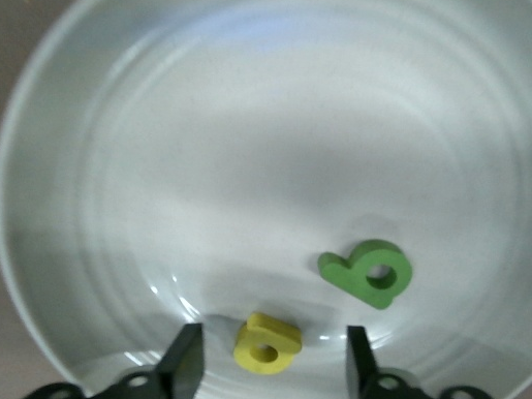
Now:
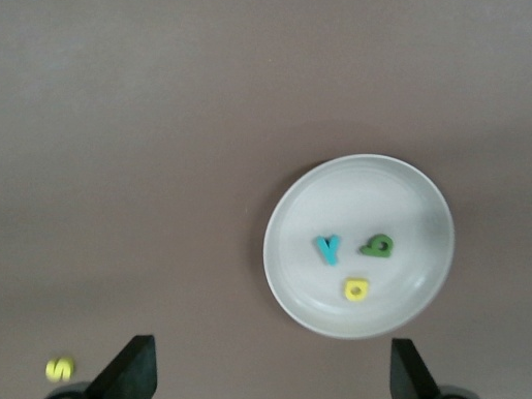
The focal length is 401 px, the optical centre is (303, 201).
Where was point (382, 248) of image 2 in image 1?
[378, 280]
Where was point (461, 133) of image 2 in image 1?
out of view
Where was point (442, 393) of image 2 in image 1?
on the gripper
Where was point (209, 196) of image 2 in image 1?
out of view
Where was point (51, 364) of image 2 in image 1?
out of view
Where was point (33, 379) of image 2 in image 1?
out of view
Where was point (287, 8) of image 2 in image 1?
out of view
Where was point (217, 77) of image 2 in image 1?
out of view
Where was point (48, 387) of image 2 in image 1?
out of view
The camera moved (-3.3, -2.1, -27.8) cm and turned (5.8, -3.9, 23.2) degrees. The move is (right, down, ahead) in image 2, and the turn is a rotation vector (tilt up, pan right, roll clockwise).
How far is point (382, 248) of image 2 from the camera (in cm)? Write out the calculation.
Same point in image 1: (378, 280)
Lens distortion: small
Corrected for the turn = (378, 280) rotated by (-5.8, 3.9, -23.2) degrees = (442, 280)
Shift in x = 442 − 382 = 60 px
Pixels from centre = 442 − 303 = 139 px
Depth = (focal length × move right − pixels from centre × move ahead) ÷ shift = (401 × (-3.3) − 139 × (-27.8)) ÷ 60 = (-1323.3 − (-3864.2)) ÷ 60 = 2540.9 ÷ 60 = 42.3 cm
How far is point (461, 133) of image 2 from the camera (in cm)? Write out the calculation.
Same point in image 1: out of view, so can't triangulate
Depth ≈ 41.3 cm
